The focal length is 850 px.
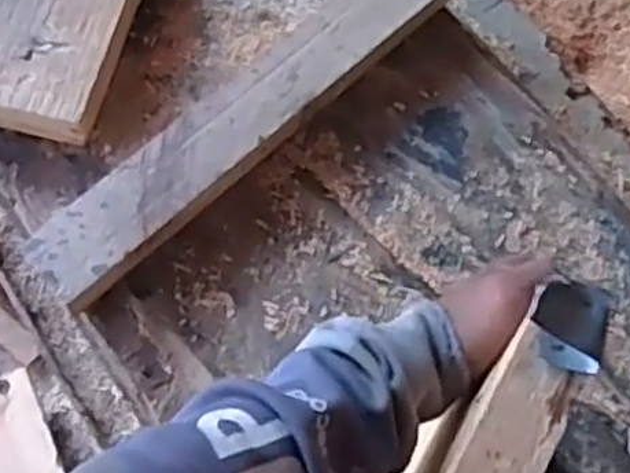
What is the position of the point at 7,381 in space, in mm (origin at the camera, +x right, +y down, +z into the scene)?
(-446, 208, 1227)

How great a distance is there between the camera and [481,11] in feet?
2.658

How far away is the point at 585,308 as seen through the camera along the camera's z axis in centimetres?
40.7

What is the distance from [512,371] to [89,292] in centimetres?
30.9

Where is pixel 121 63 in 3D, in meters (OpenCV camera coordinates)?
(-0.162, -0.144, 0.697)

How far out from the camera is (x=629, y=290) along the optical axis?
676mm

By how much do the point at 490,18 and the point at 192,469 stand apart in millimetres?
580

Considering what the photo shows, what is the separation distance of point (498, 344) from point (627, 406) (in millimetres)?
231

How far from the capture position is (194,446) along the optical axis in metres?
0.370

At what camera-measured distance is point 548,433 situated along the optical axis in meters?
0.432

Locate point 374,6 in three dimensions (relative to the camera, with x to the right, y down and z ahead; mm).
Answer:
(48, -188, 692)

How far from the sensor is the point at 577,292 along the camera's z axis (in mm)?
407

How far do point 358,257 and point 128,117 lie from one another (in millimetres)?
219

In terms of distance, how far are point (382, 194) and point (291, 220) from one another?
0.076 metres

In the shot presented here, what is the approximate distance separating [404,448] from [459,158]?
0.991 ft

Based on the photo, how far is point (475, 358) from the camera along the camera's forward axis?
465 millimetres

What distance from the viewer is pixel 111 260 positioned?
604 mm

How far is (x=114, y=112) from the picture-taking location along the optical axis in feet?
2.261
